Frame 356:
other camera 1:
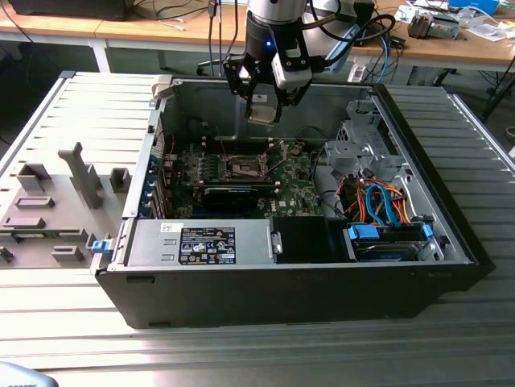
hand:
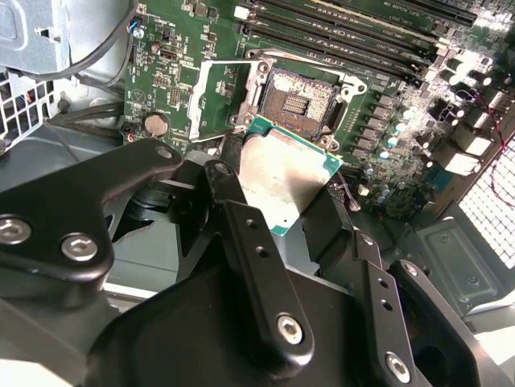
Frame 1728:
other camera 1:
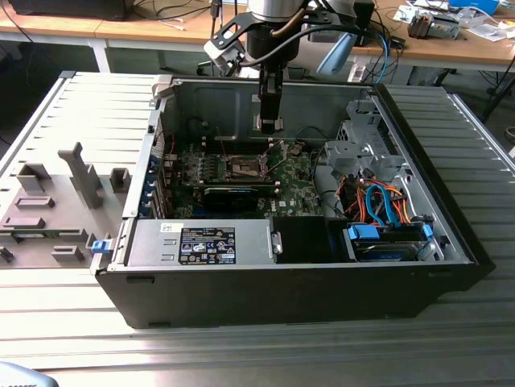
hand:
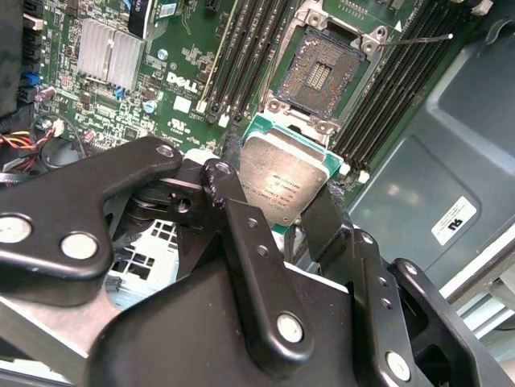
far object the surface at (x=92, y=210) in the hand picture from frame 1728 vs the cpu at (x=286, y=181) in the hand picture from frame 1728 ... The cpu at (x=286, y=181) in the hand picture from frame 1728
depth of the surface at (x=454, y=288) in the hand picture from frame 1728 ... 17 cm
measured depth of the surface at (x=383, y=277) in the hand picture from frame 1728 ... 10 cm
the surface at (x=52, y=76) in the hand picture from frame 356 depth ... 19 cm
